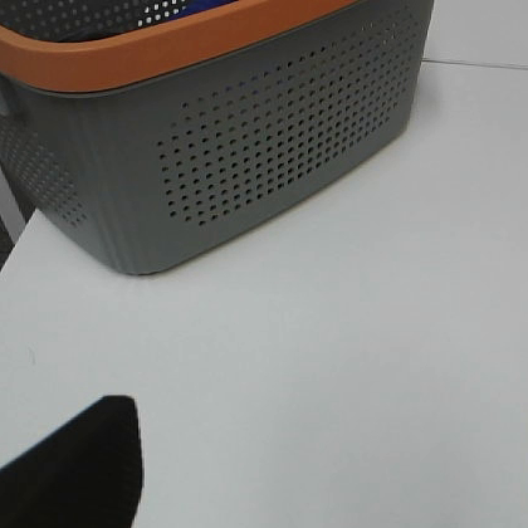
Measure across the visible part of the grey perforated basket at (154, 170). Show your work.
Real span ≈ 34.8 cm
Opposite edges: (16, 189), (411, 101)
Span in pixels = √((411 − 16)² + (189 − 101)²) = 405 px
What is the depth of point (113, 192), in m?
0.401
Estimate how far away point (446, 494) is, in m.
0.371
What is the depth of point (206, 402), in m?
0.406
